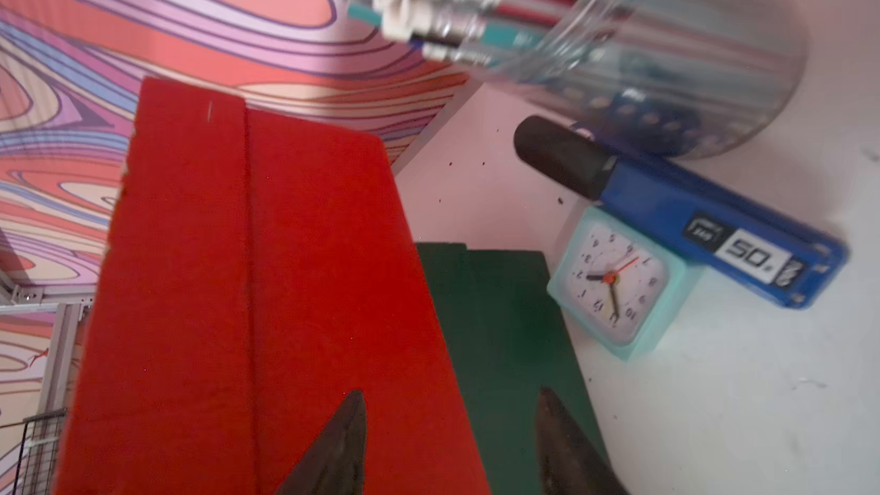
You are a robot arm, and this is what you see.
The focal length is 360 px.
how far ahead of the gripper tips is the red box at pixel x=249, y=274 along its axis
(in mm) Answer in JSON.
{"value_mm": 52}
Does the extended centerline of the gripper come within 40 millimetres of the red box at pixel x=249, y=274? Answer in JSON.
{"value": false}
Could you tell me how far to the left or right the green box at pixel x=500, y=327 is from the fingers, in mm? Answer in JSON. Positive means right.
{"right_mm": 25}
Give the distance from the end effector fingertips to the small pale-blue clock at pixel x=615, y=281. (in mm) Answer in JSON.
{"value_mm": 133}
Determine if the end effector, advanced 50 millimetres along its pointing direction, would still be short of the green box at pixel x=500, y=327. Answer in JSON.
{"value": true}
